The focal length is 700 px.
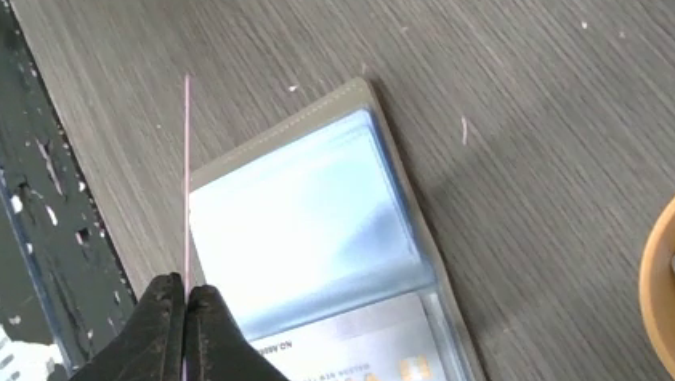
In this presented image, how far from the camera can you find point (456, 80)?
0.269 m

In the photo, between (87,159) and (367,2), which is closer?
(367,2)

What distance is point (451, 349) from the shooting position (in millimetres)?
255

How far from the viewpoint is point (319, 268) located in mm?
275

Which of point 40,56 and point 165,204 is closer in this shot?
point 165,204

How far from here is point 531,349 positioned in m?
0.250

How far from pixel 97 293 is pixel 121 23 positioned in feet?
0.472

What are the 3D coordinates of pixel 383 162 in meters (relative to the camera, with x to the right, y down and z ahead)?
(0.016, -0.010, 0.266)

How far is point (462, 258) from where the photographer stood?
0.864ft

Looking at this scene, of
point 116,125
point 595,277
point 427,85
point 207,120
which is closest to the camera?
point 595,277

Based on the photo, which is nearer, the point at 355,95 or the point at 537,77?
the point at 537,77

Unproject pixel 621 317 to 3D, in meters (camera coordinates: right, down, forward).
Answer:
(0.088, 0.041, 0.238)

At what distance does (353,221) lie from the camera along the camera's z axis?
26.9cm

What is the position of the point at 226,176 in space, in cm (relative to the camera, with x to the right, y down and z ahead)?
(-4.8, -0.6, 30.0)

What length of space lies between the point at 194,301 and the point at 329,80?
0.179 m

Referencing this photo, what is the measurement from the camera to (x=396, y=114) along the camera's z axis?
0.278 m

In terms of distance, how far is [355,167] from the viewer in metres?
0.270

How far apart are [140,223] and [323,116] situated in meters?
0.118

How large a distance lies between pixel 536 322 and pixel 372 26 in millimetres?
127

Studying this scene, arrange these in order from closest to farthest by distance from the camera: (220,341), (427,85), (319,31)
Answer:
1. (220,341)
2. (427,85)
3. (319,31)

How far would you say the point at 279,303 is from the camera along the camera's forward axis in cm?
28.5

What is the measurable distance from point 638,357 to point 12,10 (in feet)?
1.231

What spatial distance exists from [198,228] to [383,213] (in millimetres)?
90
